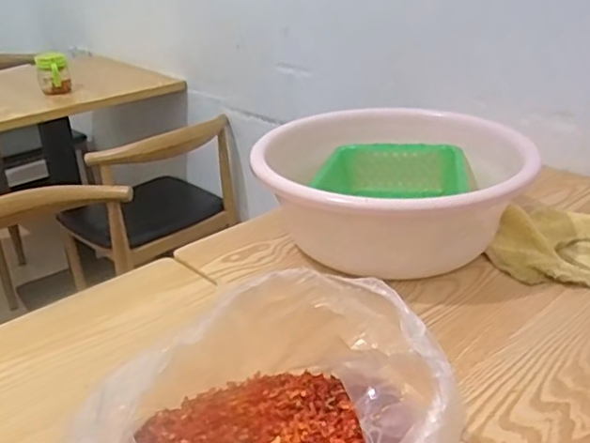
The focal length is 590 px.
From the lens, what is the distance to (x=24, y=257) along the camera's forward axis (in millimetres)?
2584

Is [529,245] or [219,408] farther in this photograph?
[529,245]

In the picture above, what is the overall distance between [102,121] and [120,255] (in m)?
1.395

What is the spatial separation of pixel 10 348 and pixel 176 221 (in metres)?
1.877

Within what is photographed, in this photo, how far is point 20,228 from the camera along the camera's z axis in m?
2.529

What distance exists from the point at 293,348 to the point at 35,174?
2.063m

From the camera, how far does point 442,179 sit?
2.861 feet

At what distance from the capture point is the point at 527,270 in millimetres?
700

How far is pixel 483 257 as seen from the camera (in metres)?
0.732

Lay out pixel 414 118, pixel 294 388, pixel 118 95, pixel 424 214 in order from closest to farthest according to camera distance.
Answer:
1. pixel 294 388
2. pixel 424 214
3. pixel 414 118
4. pixel 118 95

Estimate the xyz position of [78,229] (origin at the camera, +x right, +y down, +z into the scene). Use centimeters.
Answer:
(-65.4, 2.4, 178.2)

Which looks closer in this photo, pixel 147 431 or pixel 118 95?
pixel 147 431

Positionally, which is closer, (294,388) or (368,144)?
(294,388)

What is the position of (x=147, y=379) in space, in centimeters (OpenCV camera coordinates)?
(-8.6, 9.3, 34.7)

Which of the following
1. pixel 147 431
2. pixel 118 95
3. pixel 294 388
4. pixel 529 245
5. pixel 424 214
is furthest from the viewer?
pixel 118 95

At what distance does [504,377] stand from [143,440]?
12.78 inches

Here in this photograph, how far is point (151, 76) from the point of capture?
71.98 inches

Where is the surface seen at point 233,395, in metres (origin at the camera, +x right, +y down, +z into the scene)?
(-0.048, 0.136, 0.460)

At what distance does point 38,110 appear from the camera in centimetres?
155.6

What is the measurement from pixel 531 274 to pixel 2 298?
1955 mm

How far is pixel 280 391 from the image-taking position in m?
0.460

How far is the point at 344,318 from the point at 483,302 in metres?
0.295

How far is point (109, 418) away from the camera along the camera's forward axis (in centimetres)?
31.1
